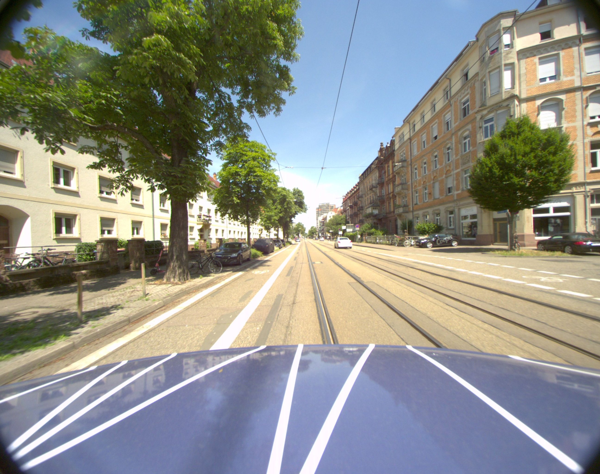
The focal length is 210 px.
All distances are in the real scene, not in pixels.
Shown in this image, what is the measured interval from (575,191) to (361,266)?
20.4 meters

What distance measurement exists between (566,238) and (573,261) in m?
4.07

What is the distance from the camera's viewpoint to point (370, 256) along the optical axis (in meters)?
15.6

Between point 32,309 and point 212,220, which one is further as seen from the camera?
point 212,220

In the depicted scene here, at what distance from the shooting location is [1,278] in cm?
600

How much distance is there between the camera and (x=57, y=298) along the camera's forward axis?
633cm

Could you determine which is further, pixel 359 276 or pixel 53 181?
pixel 53 181

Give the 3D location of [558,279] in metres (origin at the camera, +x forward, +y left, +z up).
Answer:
(6.95, -8.48, -1.32)

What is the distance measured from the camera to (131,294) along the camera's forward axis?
21.0 ft

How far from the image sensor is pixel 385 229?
37.6 metres

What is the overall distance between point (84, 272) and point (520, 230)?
2935 centimetres

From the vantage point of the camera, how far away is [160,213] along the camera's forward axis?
2163 centimetres

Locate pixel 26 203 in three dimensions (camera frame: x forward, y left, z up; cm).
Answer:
(1117, 1454, 189)

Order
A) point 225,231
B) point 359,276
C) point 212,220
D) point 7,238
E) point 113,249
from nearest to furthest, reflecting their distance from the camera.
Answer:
1. point 359,276
2. point 113,249
3. point 7,238
4. point 212,220
5. point 225,231

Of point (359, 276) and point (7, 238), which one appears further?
point (7, 238)

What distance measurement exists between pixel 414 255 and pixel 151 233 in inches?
918

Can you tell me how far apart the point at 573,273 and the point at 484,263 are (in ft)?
10.1

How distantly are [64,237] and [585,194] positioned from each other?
37.5 metres

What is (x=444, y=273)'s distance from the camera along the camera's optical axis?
846cm

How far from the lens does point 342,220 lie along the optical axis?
7529 centimetres

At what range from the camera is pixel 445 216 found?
25.8 metres

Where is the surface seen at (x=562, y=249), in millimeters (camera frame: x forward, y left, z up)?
(13353, -16586, -614)

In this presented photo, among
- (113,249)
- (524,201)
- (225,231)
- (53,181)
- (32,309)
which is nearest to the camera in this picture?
(32,309)
